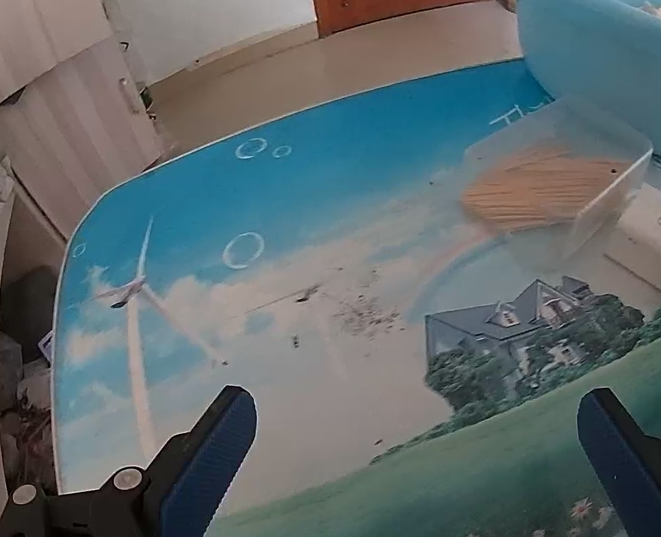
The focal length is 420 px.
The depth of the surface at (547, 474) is 4.4 in.
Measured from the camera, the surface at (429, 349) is 5.9 in away.
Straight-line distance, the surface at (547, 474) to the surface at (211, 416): 4.1 in.
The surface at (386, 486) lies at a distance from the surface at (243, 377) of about 2.7 in.
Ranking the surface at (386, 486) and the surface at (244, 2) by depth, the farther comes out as the surface at (244, 2).
